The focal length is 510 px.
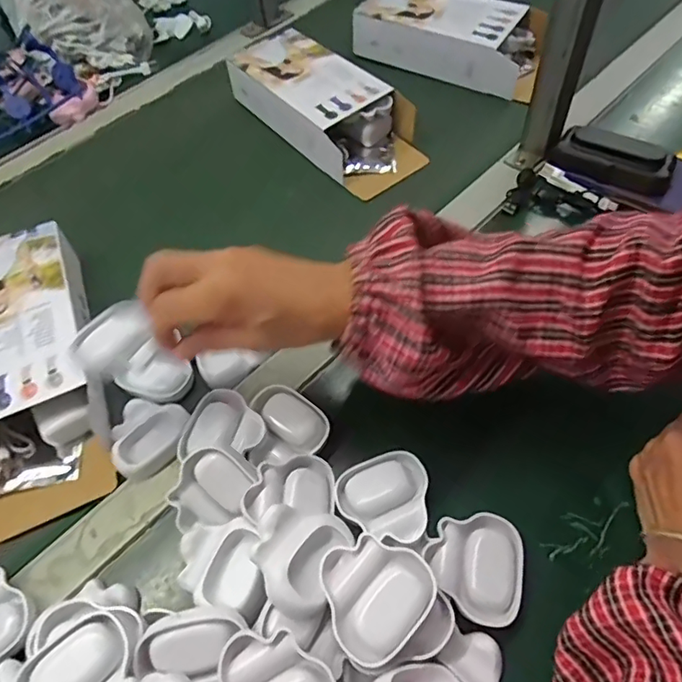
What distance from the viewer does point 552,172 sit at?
50.8cm

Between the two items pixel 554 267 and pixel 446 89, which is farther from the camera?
pixel 446 89

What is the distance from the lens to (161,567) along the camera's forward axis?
34.7 centimetres

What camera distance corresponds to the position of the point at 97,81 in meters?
0.650

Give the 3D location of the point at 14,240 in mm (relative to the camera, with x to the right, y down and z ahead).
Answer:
(-290, -89, 449)

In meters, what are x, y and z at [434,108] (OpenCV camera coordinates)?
(0.118, -0.293, 0.639)

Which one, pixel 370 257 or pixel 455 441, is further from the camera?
pixel 455 441

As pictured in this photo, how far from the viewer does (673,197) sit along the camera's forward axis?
48.5 centimetres

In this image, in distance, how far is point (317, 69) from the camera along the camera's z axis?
22.52 inches

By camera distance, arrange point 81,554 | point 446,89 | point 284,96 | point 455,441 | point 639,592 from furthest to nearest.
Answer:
point 446,89 → point 284,96 → point 455,441 → point 81,554 → point 639,592

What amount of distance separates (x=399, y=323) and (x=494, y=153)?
437 mm

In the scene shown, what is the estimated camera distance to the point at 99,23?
25.52 inches

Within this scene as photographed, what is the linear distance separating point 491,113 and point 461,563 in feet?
1.698

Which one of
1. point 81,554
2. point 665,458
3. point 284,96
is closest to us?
point 665,458

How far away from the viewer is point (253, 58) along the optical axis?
1.934 ft

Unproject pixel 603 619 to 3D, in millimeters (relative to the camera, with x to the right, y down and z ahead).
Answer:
(139, 148, 270)

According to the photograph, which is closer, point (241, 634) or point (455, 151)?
point (241, 634)

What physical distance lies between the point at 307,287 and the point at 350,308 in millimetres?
29

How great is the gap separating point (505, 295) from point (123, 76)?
24.25 inches

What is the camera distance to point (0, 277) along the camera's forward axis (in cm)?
42.9

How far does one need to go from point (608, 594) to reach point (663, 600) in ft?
0.085

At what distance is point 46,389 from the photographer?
14.55 inches

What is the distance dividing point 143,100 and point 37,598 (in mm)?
566
